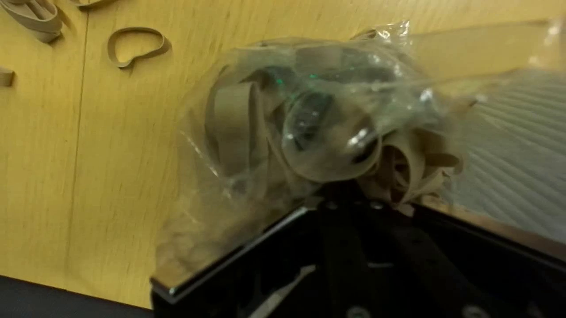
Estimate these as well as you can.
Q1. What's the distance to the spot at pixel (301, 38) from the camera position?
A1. 10.5 inches, roughly.

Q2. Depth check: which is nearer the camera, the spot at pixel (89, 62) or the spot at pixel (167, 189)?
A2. It's the spot at pixel (89, 62).

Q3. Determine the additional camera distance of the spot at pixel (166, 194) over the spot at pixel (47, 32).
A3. Approximately 2.9 inches.

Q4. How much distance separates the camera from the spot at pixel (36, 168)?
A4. Roughly 12.4 inches from the viewpoint.

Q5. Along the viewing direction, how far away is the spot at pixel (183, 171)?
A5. That's 12.4 inches.

